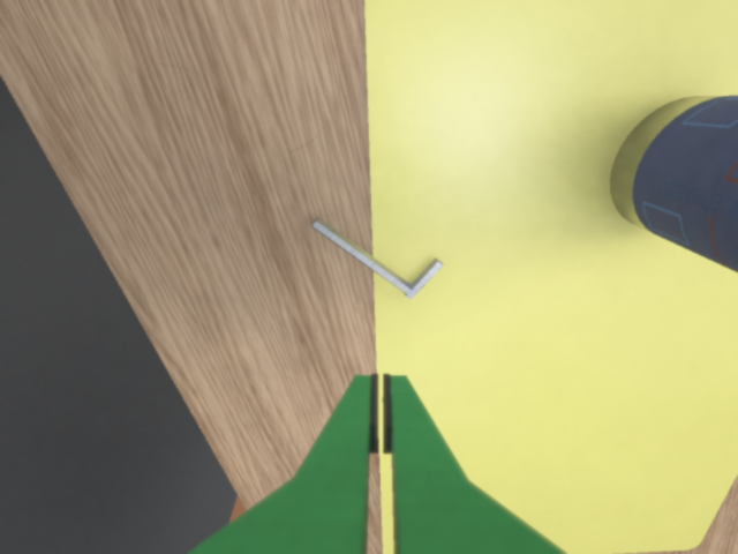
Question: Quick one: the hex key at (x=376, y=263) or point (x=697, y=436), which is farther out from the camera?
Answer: point (x=697, y=436)

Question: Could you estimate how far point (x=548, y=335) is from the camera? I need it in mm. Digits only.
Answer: 194

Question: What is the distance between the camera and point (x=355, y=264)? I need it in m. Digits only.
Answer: 0.176

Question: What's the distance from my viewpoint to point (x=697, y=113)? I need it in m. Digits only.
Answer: 0.131

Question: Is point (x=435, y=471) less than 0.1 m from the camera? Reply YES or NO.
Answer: YES.

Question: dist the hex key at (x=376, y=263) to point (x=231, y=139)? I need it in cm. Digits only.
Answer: 7.8

